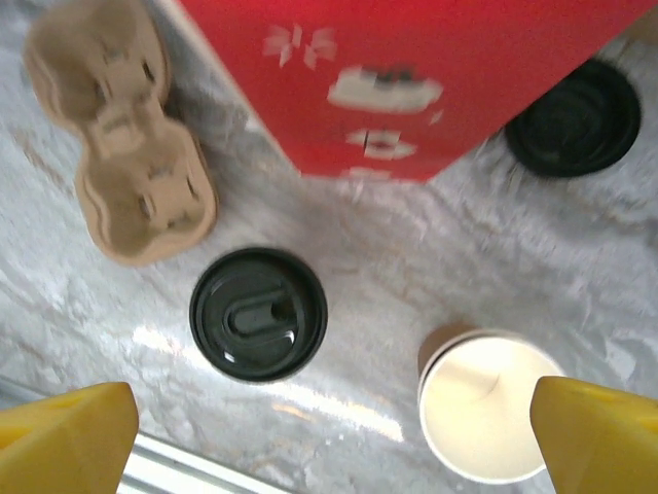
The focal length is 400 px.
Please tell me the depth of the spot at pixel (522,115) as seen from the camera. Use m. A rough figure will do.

0.31 m

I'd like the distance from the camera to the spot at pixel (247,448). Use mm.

352 mm

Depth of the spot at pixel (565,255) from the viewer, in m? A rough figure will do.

0.33 m

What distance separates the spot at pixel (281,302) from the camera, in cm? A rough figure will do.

24 cm

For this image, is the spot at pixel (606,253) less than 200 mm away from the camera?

nope

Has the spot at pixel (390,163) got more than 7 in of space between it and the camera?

yep

